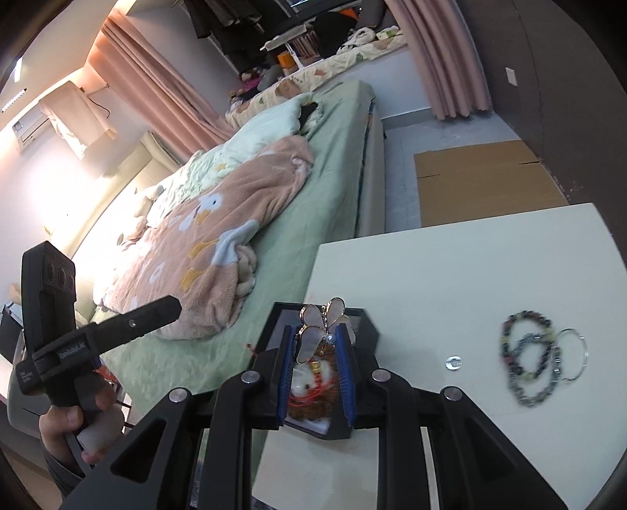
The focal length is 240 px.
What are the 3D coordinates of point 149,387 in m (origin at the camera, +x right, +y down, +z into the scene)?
(-0.369, 0.265, 0.397)

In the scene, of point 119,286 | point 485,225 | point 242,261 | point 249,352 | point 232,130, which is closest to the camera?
point 485,225

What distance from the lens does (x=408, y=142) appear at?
4.169ft

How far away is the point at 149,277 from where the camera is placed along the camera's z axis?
20.67 inches

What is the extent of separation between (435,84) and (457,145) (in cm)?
41.6

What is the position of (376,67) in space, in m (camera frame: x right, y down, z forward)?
(0.407, -1.297, 1.111)

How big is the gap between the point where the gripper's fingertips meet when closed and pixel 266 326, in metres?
0.133

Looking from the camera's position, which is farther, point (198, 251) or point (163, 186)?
point (163, 186)

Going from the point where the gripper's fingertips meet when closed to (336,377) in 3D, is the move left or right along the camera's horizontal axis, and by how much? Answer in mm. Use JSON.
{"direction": "right", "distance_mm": 21}

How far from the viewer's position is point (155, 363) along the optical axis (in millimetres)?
432

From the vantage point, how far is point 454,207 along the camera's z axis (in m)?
0.832

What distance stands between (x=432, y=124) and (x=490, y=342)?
1.638 metres

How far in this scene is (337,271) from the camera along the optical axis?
1.073 feet

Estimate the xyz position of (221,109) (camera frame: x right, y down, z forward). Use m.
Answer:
(-0.834, -1.443, 1.724)

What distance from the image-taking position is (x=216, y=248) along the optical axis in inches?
16.34

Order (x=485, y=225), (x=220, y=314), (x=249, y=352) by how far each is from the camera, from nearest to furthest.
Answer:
(x=485, y=225) < (x=249, y=352) < (x=220, y=314)

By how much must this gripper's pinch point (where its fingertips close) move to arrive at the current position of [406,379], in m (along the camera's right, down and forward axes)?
(0.088, 0.069, 0.071)

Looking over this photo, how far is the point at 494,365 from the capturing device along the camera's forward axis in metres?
0.161

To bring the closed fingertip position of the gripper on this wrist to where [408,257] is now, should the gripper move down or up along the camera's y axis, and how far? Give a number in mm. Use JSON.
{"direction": "up", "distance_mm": 51}

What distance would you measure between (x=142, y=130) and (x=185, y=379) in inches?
105.12

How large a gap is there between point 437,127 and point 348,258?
1.491m

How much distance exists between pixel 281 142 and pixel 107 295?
125.2cm

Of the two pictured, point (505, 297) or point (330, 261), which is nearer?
point (505, 297)

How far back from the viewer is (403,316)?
243mm

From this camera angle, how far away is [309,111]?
2.649 ft

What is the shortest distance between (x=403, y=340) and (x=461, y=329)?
0.062 metres

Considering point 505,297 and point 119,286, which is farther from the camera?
point 119,286
